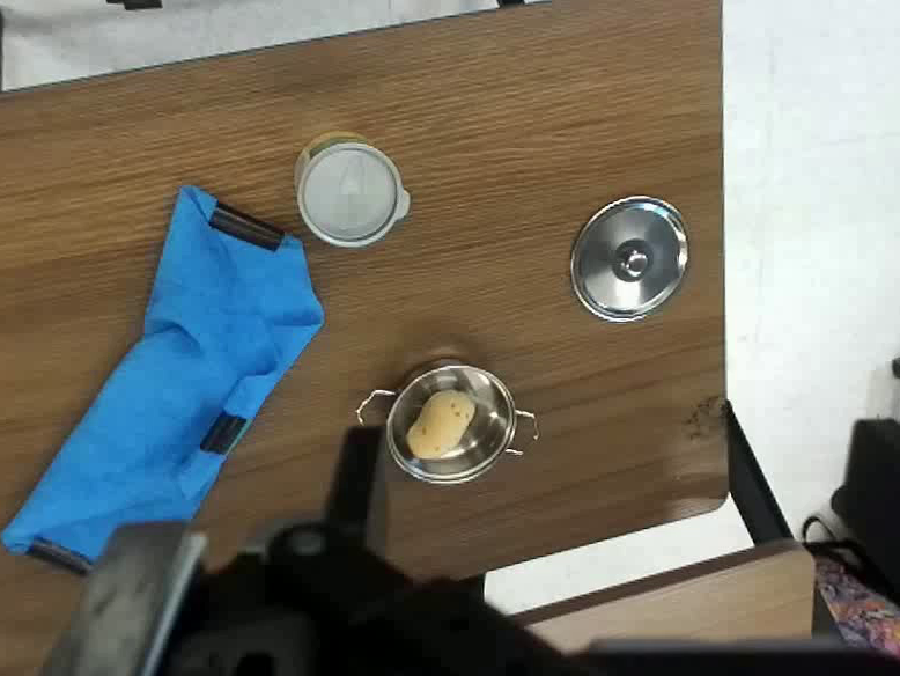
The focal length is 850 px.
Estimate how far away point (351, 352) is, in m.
0.63
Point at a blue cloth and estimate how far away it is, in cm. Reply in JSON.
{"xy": [182, 374], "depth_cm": 57.5}
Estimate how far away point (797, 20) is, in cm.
124.3
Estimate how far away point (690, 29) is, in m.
0.60
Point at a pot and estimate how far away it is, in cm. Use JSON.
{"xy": [496, 419], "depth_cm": 67.5}
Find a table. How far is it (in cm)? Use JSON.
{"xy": [500, 94], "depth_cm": 58.7}
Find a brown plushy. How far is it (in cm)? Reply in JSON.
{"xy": [440, 425], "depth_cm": 65.2}
